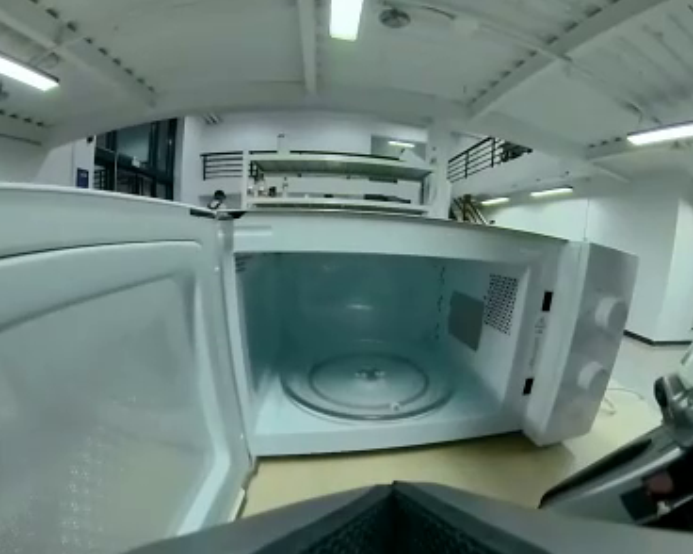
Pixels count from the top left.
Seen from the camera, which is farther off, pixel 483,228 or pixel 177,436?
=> pixel 483,228
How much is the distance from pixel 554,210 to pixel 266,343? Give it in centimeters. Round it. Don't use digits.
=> six hundred fifty centimetres
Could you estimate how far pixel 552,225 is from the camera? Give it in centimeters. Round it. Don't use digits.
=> five hundred four centimetres
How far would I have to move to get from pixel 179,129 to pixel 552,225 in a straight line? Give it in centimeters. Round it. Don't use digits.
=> seven hundred seventy centimetres
